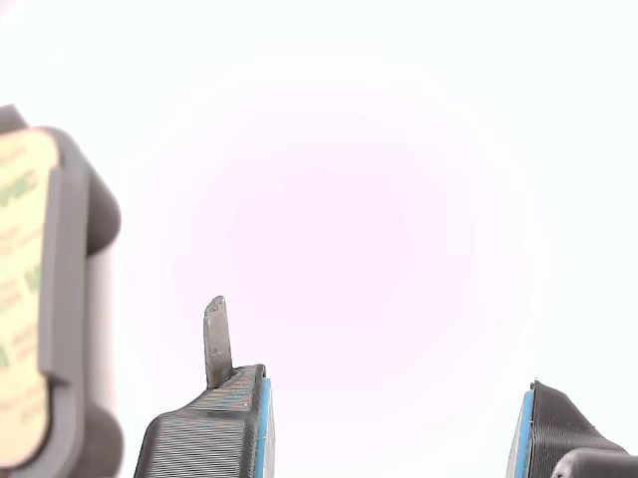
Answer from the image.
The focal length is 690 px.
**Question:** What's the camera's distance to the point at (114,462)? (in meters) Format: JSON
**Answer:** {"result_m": 0.230}

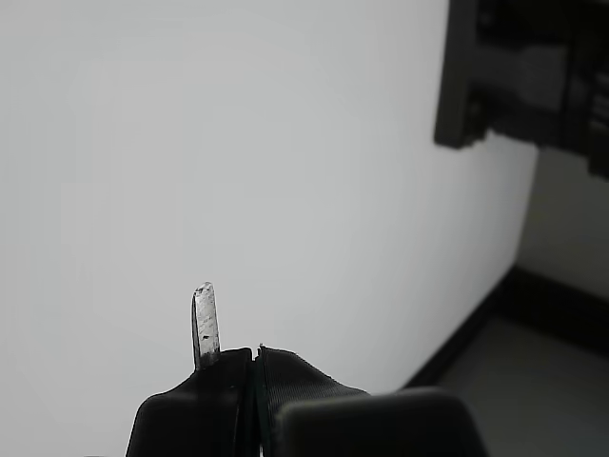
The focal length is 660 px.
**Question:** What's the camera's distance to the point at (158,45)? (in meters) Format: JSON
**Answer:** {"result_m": 0.215}

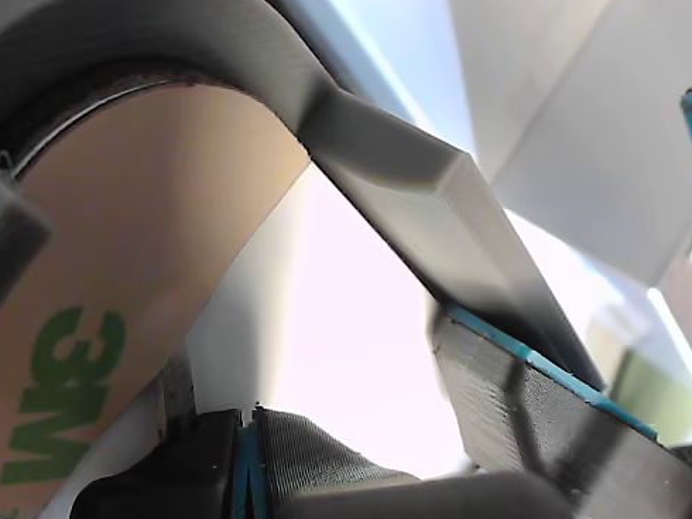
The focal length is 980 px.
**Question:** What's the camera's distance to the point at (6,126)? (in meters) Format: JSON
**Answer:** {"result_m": 0.089}

